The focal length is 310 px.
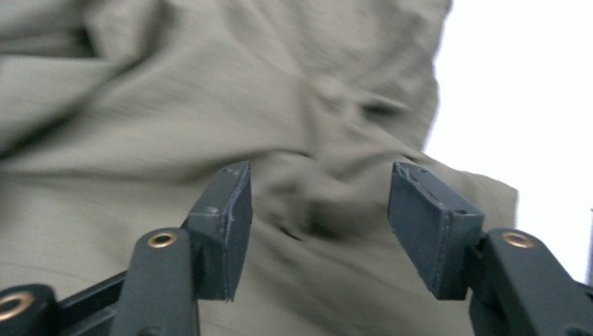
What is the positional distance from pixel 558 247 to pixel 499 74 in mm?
121

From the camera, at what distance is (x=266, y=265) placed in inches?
5.34

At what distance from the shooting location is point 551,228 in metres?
0.169

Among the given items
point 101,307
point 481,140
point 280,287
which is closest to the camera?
point 101,307

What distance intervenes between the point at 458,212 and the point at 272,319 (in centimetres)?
9.3

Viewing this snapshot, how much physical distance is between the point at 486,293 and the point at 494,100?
186 mm

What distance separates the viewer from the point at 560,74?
0.217 metres

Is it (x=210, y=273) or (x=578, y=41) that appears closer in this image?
(x=210, y=273)

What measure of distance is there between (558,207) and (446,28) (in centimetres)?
14.8

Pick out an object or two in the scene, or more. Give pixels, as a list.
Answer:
- wrinkled shorts (210, 105)

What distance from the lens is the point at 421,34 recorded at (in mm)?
210

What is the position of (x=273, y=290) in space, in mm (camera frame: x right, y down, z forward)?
(-10, 53, 132)

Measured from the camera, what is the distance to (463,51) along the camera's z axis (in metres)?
0.224

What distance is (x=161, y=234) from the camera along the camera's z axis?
66 millimetres

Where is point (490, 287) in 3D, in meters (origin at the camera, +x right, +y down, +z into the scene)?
(0.040, 0.025, 0.063)

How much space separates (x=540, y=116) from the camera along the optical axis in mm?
201

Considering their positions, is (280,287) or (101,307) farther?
(280,287)

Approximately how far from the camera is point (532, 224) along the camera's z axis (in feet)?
0.559
